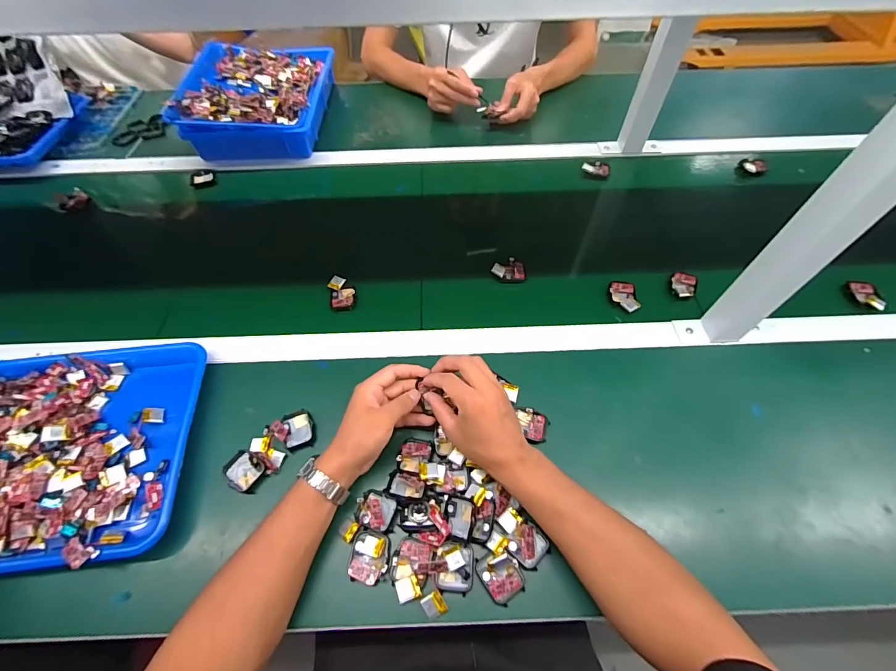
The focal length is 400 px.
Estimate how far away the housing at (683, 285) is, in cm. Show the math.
Opposite edges: (669, 284), (697, 284)
True size ≈ 4.2 cm
Size in the image = 697 - 669 = 28 px
Distance = focal length · true size / size in the image = 400 · 4.2 / 28 = 60.0 cm
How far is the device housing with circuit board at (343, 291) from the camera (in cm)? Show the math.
Opposite edges: (337, 275), (337, 311)
True size ≈ 5.5 cm
Size in the image = 311 - 275 = 36 px
Distance = focal length · true size / size in the image = 400 · 5.5 / 36 = 61.1 cm
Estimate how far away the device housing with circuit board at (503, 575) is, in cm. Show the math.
Opposite edges: (488, 553), (514, 597)
True size ≈ 5.1 cm
Size in the image = √((514 - 488)² + (597 - 553)²) = 51 px
Distance = focal length · true size / size in the image = 400 · 5.1 / 51 = 40.0 cm
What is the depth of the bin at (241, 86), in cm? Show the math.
Opposite edges: (165, 106), (327, 106)
True size ≈ 34.1 cm
Size in the image = 327 - 165 = 162 px
Distance = focal length · true size / size in the image = 400 · 34.1 / 162 = 84.2 cm
